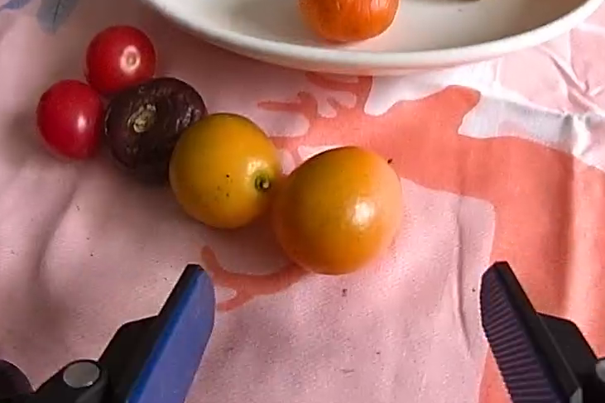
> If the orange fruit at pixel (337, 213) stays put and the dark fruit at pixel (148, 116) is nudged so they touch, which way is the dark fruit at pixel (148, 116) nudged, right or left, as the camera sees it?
right
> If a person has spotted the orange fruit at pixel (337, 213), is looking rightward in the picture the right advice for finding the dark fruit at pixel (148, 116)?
no
